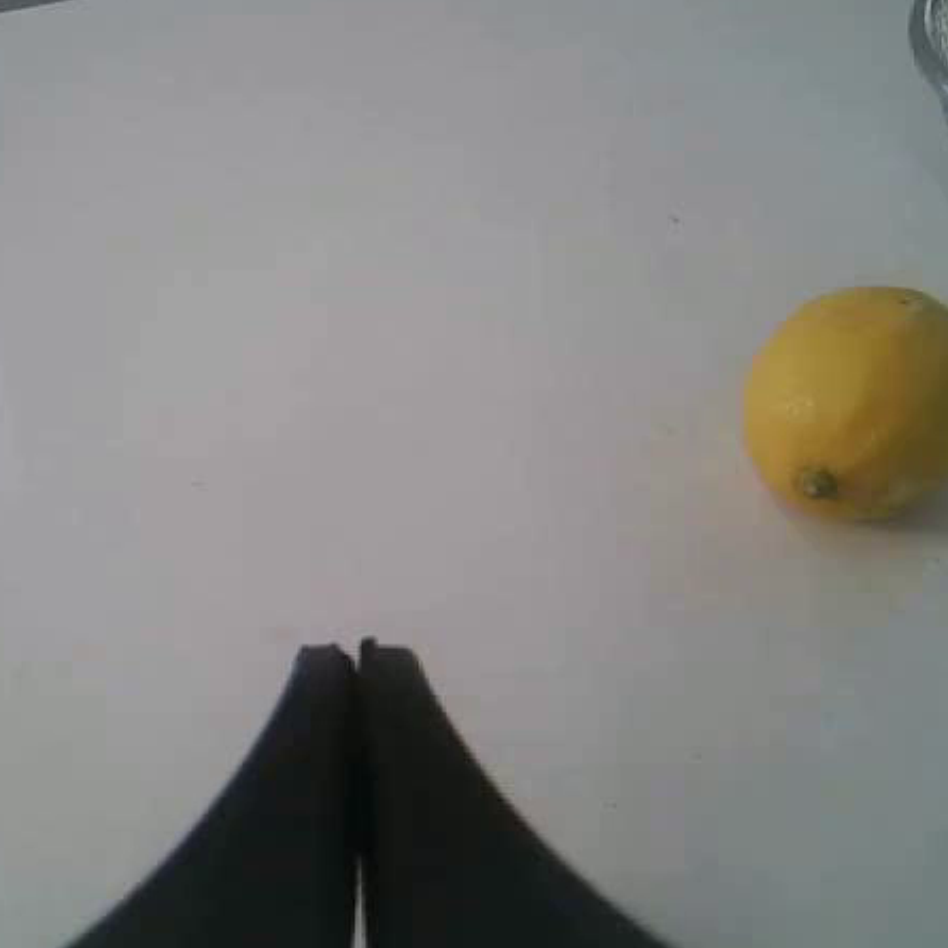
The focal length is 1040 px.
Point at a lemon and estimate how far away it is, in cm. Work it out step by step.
Location: (866, 400)
Edge pixels: (867, 288), (867, 521)
Span in the image = 521 - 288 = 233 px
Physical span ~ 5.9 cm
Distance = focal length * physical span / span in the image = 1040 * 5.9 / 233 = 26.3 cm
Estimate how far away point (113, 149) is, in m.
0.513
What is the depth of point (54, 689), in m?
0.278
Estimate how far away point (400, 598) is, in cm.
28.3
